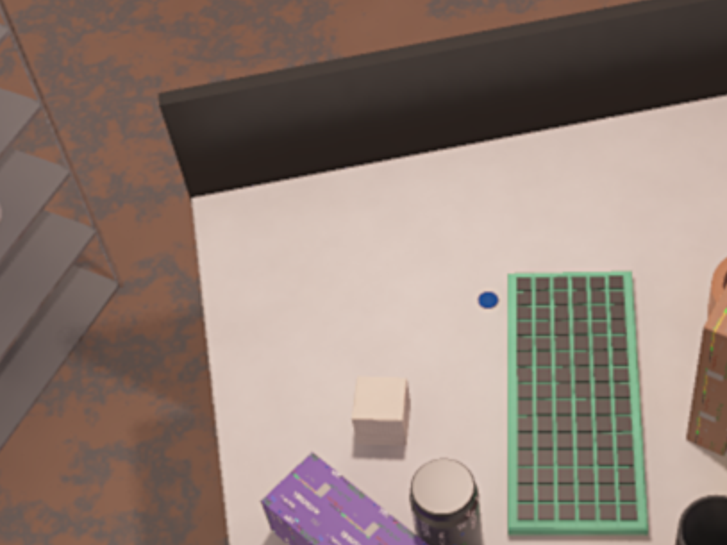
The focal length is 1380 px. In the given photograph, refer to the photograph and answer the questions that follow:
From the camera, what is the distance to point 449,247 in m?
1.503

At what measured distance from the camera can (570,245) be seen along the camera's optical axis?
148.6 cm

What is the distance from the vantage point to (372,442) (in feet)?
4.455

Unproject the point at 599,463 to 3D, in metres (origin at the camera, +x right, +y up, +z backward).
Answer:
(0.224, -0.182, -1.303)

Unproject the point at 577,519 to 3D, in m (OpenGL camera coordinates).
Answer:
(0.200, -0.230, -1.274)

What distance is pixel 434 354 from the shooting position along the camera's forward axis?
1420 millimetres

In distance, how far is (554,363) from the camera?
4.529ft

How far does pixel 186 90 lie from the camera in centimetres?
154.9

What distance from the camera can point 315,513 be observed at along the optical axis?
125.4cm

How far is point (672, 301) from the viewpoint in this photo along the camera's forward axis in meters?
1.427

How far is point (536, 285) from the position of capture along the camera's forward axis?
143.8 cm

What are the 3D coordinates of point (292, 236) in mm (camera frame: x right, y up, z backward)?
(-79, 40, -1537)
